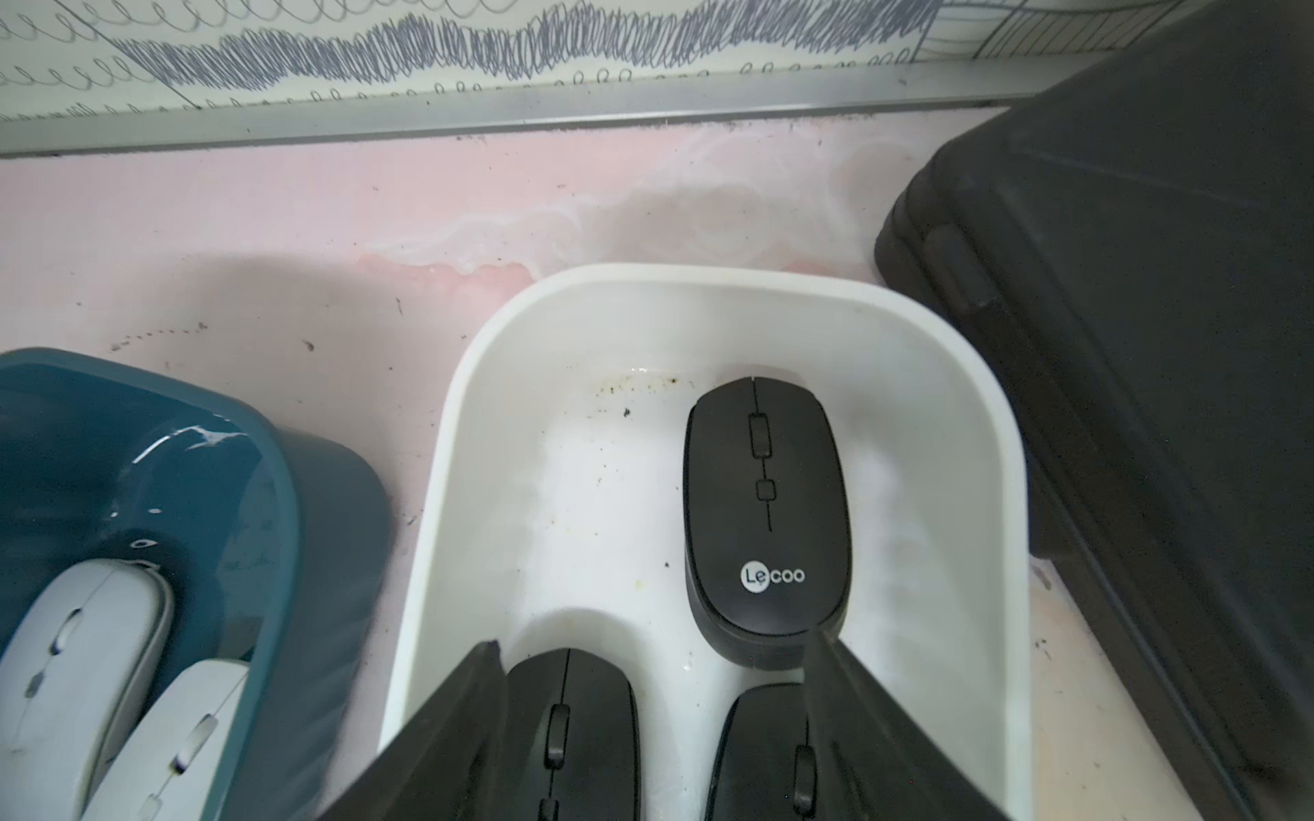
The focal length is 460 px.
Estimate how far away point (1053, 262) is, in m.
0.13
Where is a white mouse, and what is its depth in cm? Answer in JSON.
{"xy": [161, 774], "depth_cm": 16.8}
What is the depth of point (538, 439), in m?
0.19
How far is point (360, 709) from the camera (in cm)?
19.3
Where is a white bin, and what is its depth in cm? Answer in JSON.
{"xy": [549, 551], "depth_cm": 18.9}
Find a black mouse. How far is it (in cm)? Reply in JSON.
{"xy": [768, 545], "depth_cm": 15.5}
